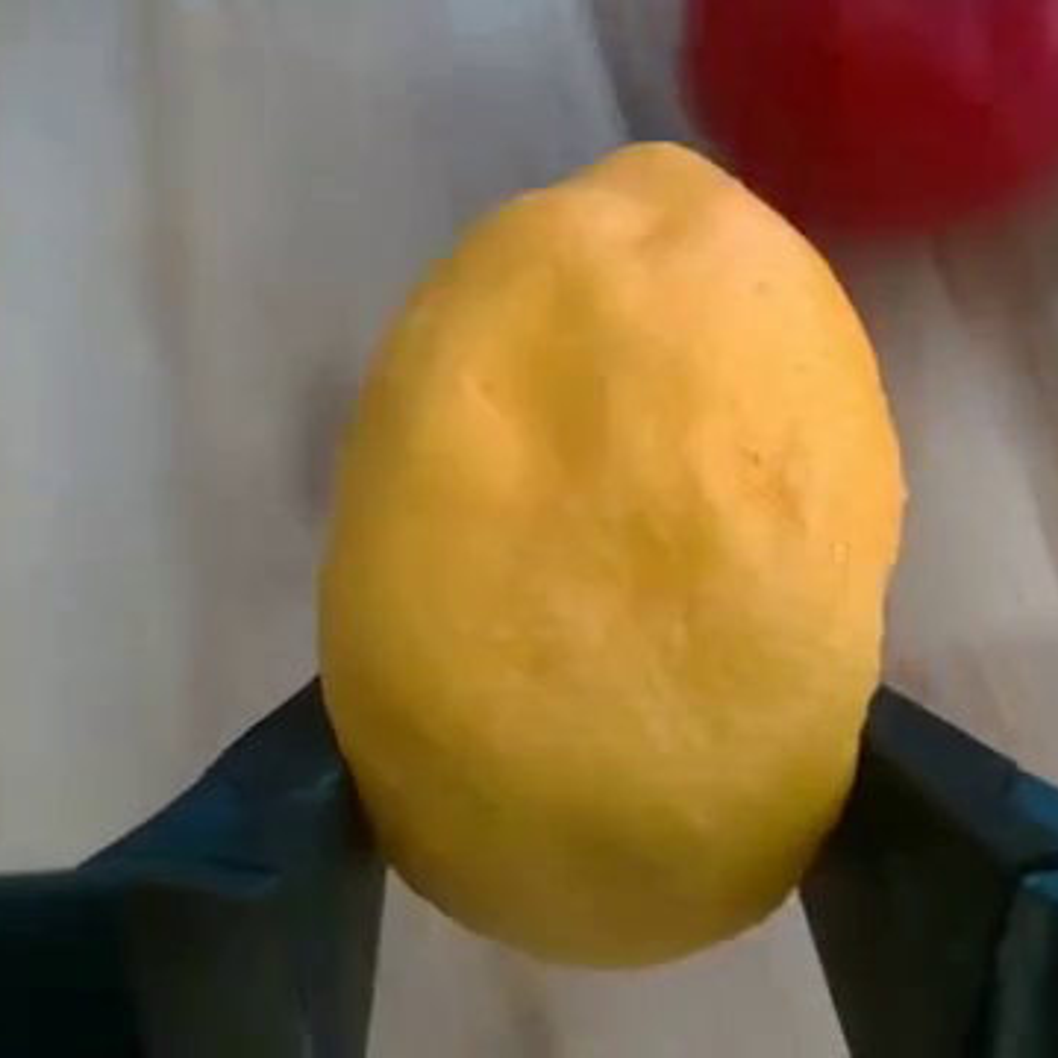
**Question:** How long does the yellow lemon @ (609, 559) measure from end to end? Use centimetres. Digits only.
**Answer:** 7.3

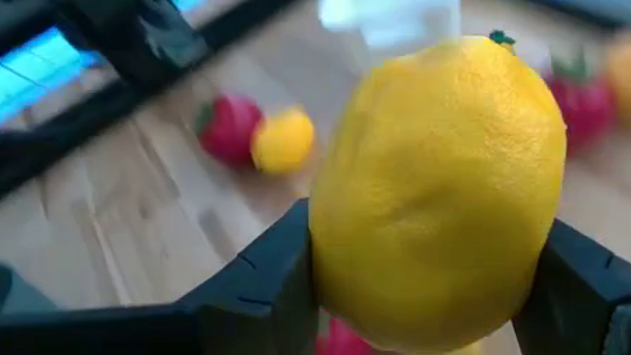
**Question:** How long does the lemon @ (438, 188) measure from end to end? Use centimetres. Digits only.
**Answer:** 5.9

